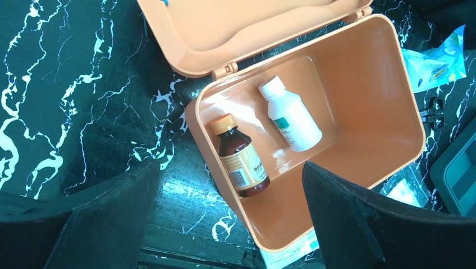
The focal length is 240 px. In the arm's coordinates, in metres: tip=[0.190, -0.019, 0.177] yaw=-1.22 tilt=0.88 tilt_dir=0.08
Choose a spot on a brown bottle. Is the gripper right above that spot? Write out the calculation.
Brown bottle: at (237, 151)
Spot straight below the gripper: (213, 157)
Offset right in the image ≈ 0.046 m
Offset up in the image ≈ -0.004 m
Image right, in the arm's axes = (cos(yaw), sin(yaw)) = (cos(-1.22), sin(-1.22)) = (0.344, -0.939)
Image up, in the arm's axes = (-sin(yaw), cos(yaw)) = (0.939, 0.344)
Move = offset right × image right + offset up × image up = 0.046 × (0.344, -0.939) + (-0.004) × (0.939, 0.344) = (0.012, -0.045) m
New position = tip + move = (0.190, -0.019) + (0.012, -0.045) = (0.202, -0.064) m
Length of the move = √(0.012² + (-0.045)²) = 0.047 m
Lined up (within 0.02 m)? 0.047 ≥ 0.02, so no
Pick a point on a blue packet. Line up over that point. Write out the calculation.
Blue packet: at (435, 65)
Spot straight below the gripper: (213, 157)
Offset right in the image ≈ 0.380 m
Offset up in the image ≈ 0.122 m
Image right, in the arm's axes = (cos(yaw), sin(yaw)) = (cos(-1.22), sin(-1.22)) = (0.344, -0.939)
Image up, in the arm's axes = (-sin(yaw), cos(yaw)) = (0.939, 0.344)
Move = offset right × image right + offset up × image up = 0.380 × (0.344, -0.939) + 0.122 × (0.939, 0.344) = (0.245, -0.315) m
New position = tip + move = (0.190, -0.019) + (0.245, -0.315) = (0.435, -0.334) m
Length of the move = √(0.245² + (-0.315)²) = 0.399 m
Lined up to begin with (within 0.02 m)? 0.399 ≥ 0.02, so no
